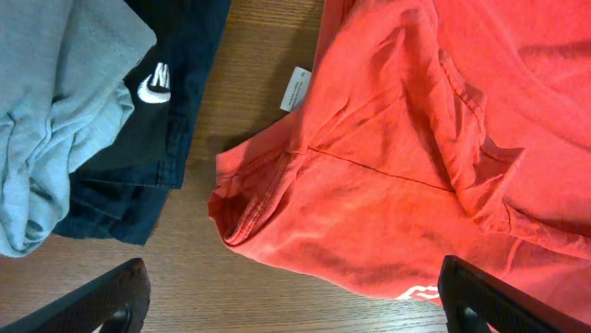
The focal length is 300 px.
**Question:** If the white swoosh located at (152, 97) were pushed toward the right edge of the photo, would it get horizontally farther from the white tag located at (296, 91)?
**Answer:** no

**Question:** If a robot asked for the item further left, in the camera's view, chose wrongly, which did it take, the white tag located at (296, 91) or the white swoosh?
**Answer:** the white tag

